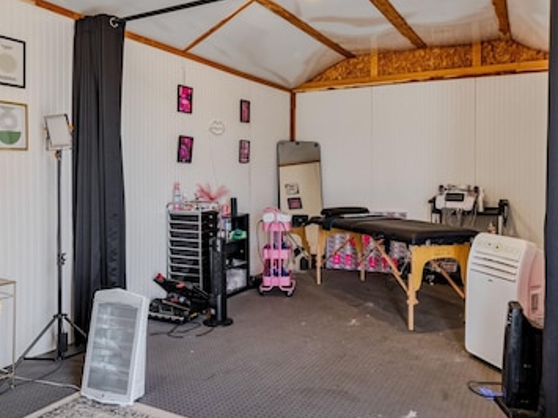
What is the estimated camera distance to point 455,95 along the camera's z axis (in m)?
5.65

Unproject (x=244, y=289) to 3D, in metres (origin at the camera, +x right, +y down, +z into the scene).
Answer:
(-0.39, 0.88, 5.33)

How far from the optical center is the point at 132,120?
4.24m

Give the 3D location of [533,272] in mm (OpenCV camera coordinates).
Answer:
(1616, 397, 3102)

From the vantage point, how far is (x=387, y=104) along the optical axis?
19.9 feet

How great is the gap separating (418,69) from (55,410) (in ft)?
17.0

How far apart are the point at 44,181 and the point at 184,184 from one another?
165 centimetres

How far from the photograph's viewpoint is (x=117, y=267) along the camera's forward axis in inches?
141

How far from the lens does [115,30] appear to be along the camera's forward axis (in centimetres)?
357

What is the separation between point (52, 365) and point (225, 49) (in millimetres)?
3399

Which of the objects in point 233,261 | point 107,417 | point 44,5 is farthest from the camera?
point 233,261

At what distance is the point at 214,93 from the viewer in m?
5.26

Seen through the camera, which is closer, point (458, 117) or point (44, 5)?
point (44, 5)

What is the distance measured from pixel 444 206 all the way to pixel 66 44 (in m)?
4.13

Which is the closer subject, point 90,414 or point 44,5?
point 90,414

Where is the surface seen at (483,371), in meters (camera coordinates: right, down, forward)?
(1.32, 1.05, 3.19)

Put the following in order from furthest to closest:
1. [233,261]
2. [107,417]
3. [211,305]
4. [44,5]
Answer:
[233,261] > [211,305] > [44,5] > [107,417]

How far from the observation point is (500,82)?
5399 mm

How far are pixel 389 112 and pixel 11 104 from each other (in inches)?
171

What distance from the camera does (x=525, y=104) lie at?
527 cm

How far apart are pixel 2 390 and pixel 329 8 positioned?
3959 mm

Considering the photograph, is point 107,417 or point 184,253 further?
point 184,253

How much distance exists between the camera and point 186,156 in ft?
16.0
